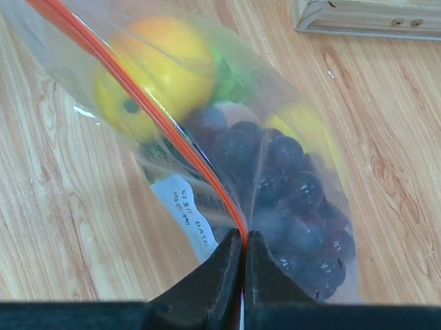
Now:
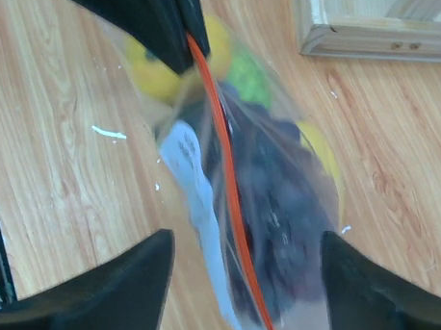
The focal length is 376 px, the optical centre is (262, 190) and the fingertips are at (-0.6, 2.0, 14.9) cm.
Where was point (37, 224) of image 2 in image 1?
[15, 212]
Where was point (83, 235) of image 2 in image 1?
[66, 223]
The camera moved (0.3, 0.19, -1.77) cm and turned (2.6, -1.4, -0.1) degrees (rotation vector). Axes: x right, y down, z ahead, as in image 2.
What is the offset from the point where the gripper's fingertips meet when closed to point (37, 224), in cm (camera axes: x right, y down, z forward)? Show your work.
Match in image 1: (15, 212)
Lens distortion: small, but there's too little parallax to triangulate reliably
Estimated depth: about 33.0 cm
Right of the camera: about -20.0 cm
Down from the camera: about 3.0 cm
From the fingertips = (right, down, depth) - fingertips = (-20.0, 3.0, 33.0) - (-0.6, 2.0, 14.9) = (-19.4, 1.0, 18.1) cm
Would closing now pinch that exact spot? no
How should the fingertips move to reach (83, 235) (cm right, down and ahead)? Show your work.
Match in image 1: (66, 223)
Lens distortion: small
With the camera's turn undone = (66, 223) rotated by (-2.6, 1.4, 0.1) degrees = (77, 239)
Parallax in x = 77 - 83 = -6 px, too small to triangulate
Estimated depth: about 33.5 cm
Right of the camera: about -16.1 cm
Down from the camera: about 4.0 cm
From the fingertips = (right, down, depth) - fingertips = (-16.1, 4.0, 33.5) - (-0.6, 2.0, 14.9) = (-15.5, 2.0, 18.6) cm
Would closing now pinch that exact spot? no
